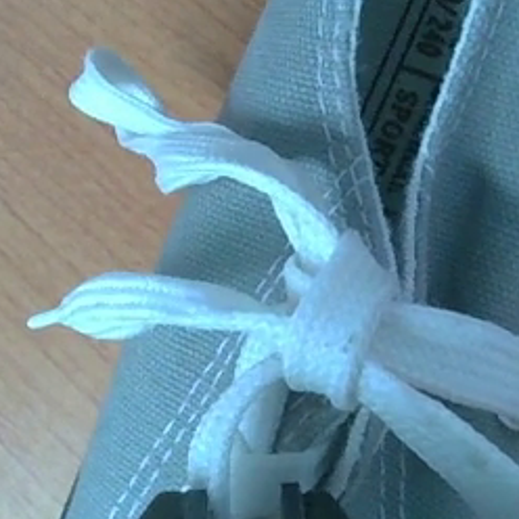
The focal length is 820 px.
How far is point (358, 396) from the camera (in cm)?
8.7
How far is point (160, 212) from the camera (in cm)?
18.3
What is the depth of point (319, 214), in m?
0.096
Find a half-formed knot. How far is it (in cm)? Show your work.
Position in the image: (344, 300)
Opposite edges: (311, 391), (365, 248)
Apparent size = √((365 − 311)² + (391 − 248)²) = 153 px
Real size ≈ 1.7 cm
Depth = focal length × real size / apparent size = 820 × 1.7 / 153 = 9.1 cm
